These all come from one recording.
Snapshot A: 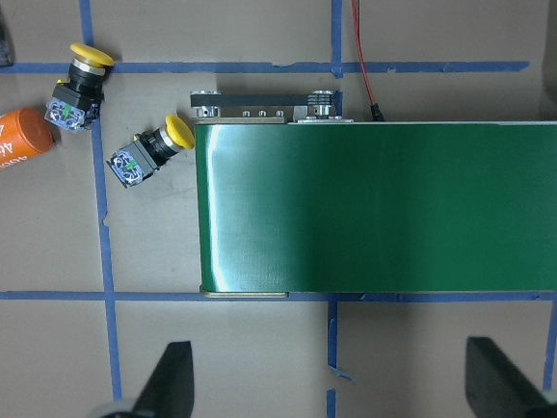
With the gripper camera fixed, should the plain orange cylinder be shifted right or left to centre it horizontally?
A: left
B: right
B: right
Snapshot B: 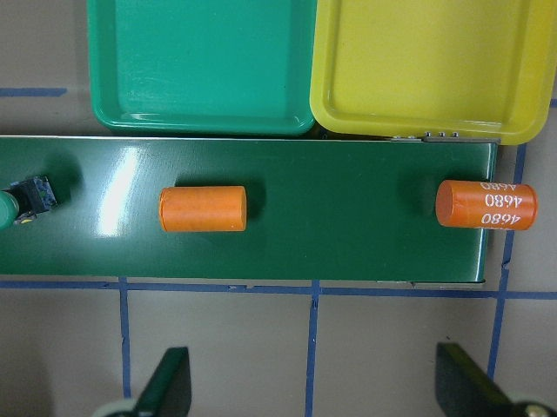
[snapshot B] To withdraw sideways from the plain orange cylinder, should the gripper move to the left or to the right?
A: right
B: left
A: right
